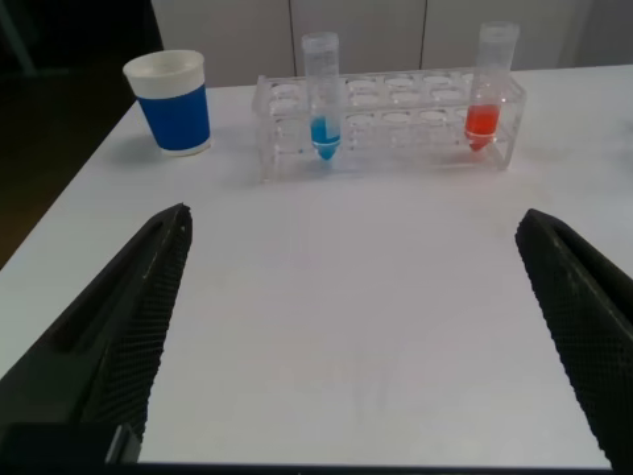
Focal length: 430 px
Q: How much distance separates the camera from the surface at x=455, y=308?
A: 28.8 centimeters
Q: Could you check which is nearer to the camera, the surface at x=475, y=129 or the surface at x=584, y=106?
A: the surface at x=475, y=129
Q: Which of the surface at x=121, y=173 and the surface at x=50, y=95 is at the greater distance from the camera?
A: the surface at x=50, y=95
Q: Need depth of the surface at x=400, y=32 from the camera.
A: 127.6 centimeters
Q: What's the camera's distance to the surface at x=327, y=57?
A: 36.2 centimeters
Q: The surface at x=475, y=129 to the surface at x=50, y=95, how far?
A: 293.3 centimeters
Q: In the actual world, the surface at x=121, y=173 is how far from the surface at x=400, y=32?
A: 109.7 centimeters
